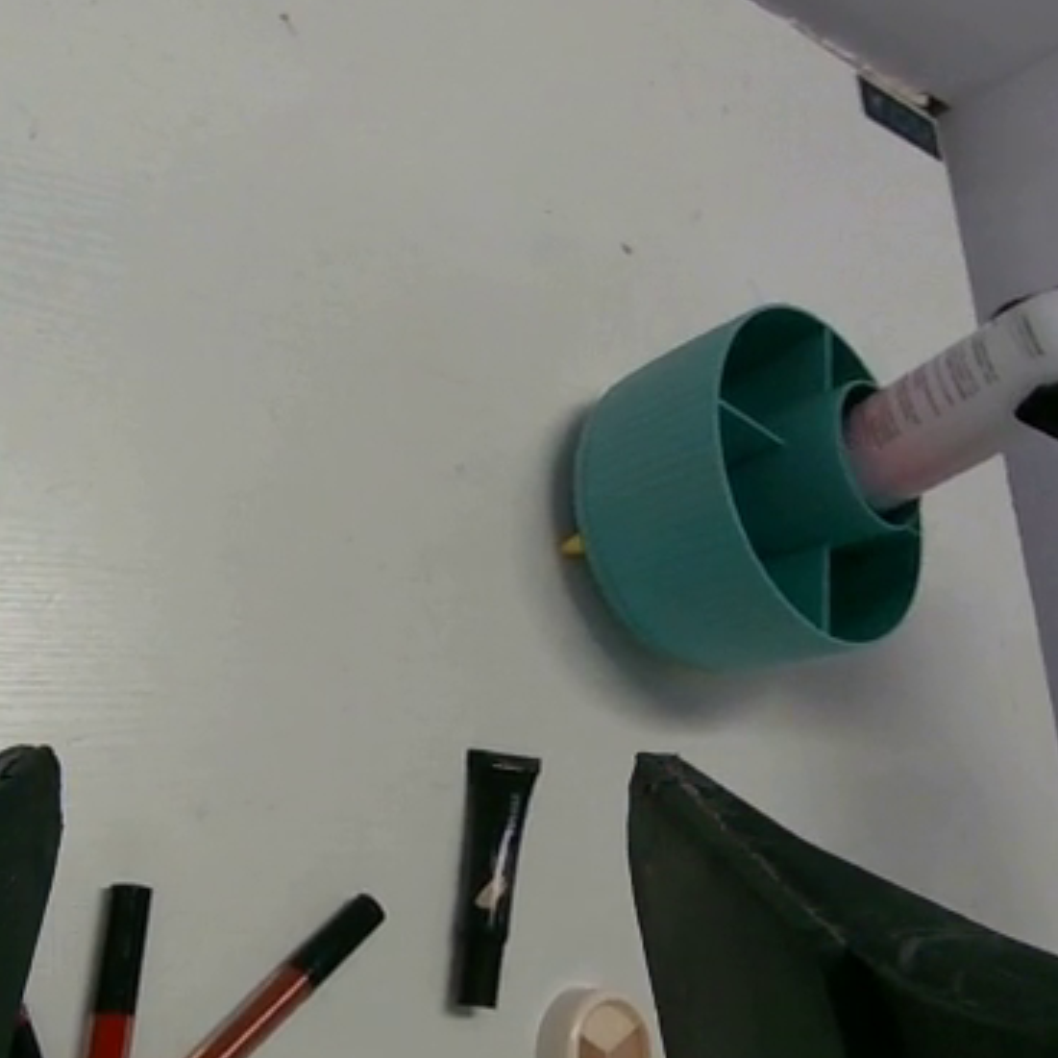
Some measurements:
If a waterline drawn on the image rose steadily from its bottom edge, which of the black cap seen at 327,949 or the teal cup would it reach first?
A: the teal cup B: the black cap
B
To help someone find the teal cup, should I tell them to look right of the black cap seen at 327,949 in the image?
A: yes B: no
A
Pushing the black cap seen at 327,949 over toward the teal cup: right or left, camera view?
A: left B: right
B
